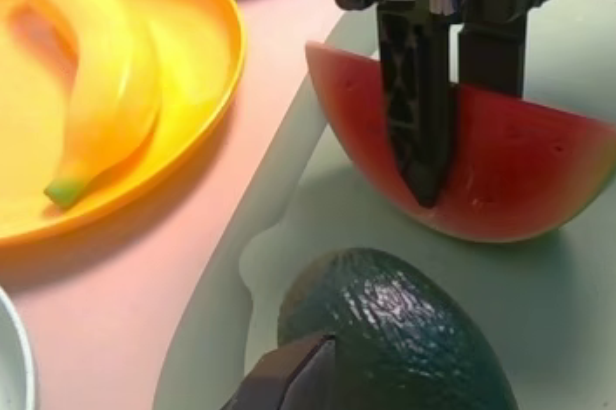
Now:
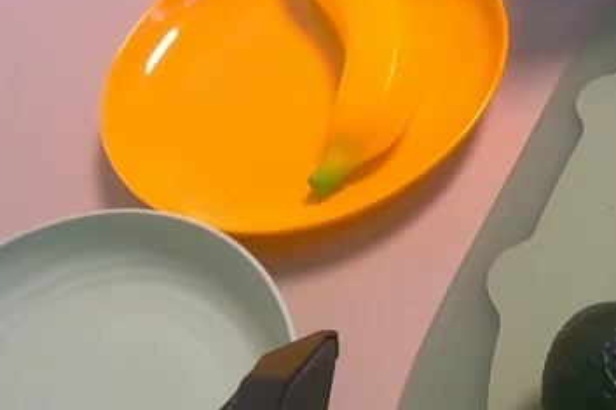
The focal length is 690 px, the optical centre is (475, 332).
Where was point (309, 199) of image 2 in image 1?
[50, 211]
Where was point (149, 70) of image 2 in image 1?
out of view
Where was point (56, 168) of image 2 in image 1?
out of view
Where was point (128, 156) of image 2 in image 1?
out of view
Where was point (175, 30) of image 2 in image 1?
out of view
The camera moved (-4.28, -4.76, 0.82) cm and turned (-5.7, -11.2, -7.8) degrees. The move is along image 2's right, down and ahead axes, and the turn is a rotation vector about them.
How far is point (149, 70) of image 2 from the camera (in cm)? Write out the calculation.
Same point in image 1: out of view, so can't triangulate
Depth ≈ 37.4 cm
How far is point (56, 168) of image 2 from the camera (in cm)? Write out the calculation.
Same point in image 1: out of view, so can't triangulate
Depth ≈ 36.0 cm
